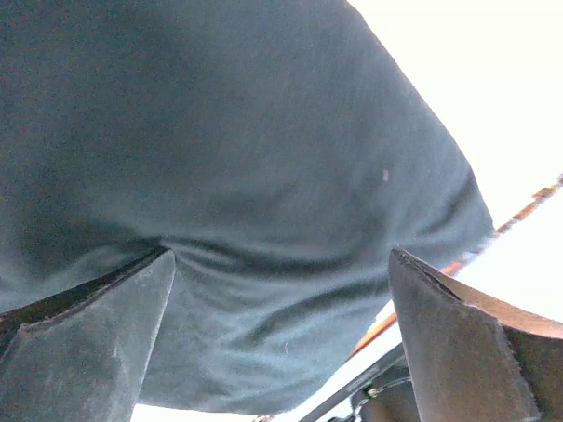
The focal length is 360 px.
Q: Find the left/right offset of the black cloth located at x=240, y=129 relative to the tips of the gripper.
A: left: 12 millimeters
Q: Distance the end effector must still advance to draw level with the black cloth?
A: 16 millimeters
